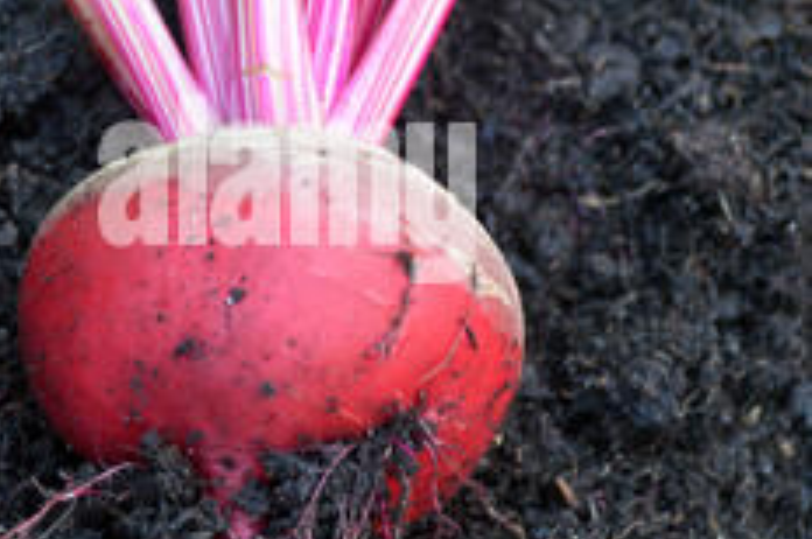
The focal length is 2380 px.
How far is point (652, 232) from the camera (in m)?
0.403
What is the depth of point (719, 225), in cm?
39.7
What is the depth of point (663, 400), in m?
0.374
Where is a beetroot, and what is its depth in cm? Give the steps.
Pixel: (271, 309)
Edges: (22, 288), (519, 330)
Span in the image = sqrt((519 - 22)^2 + (330 - 288)^2) = 499 px
Actual span: about 7.0 cm
Distance from the camera = focal length * actual span / span in the image = 2380 * 7.0 / 499 = 33.4 cm
